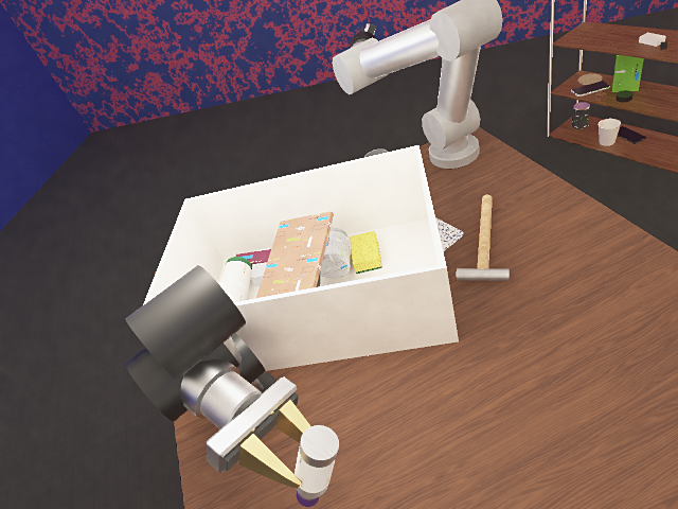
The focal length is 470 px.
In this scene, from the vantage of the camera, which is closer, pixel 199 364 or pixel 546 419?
pixel 199 364

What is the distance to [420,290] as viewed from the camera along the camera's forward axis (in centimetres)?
84.4

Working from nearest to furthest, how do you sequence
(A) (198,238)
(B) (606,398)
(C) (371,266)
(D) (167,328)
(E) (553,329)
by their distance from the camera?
1. (D) (167,328)
2. (B) (606,398)
3. (E) (553,329)
4. (C) (371,266)
5. (A) (198,238)

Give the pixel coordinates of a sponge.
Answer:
(366, 252)

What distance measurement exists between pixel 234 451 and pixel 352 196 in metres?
0.745

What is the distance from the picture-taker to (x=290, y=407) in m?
0.618

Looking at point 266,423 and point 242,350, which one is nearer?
point 266,423

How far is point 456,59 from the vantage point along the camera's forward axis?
110.7 centimetres

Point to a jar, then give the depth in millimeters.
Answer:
(336, 255), 1110 millimeters

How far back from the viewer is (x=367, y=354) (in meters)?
0.983

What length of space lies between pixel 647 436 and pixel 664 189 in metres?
1.541

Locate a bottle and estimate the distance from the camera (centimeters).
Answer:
(315, 463), 52.6 centimeters

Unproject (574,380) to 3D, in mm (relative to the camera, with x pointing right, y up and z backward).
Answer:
(417, -222, -833)

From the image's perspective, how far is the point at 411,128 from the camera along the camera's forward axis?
276.2 centimetres

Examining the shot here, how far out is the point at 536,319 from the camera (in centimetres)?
93.9

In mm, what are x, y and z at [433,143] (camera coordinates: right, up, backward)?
(273, 319, -1355)

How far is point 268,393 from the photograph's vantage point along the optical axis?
62.9 cm

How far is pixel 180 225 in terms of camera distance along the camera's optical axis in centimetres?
113.8

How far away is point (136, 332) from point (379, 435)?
48.8 cm

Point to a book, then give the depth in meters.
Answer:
(296, 255), 1.004 meters

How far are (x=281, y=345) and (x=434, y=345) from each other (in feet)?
1.027
